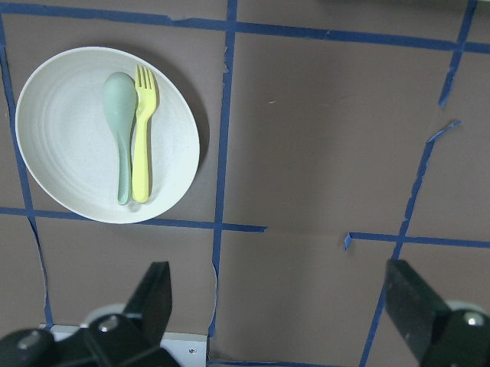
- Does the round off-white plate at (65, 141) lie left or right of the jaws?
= left
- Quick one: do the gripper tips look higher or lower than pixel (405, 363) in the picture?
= higher
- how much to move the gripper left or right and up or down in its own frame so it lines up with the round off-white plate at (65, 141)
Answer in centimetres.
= left: 23.0; up: 3.3
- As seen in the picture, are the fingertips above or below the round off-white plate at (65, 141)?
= below
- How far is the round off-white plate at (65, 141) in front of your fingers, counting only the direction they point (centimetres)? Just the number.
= 25.8
